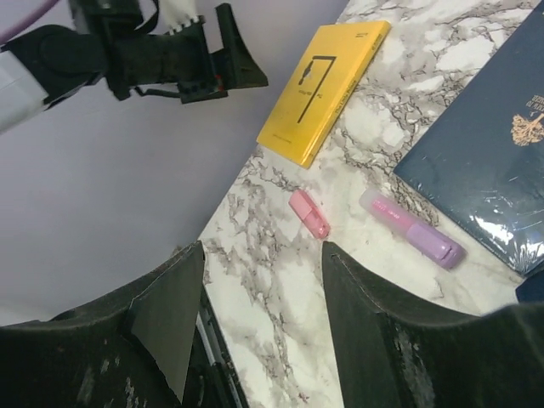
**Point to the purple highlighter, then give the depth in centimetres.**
(412, 228), 29.8 cm

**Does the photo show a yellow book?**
yep

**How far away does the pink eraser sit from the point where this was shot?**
Approximately 41.0 cm.

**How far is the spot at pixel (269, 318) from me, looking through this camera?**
About 41.8 cm from the camera.

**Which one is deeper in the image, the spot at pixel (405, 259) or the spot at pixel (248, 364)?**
That's the spot at pixel (248, 364).

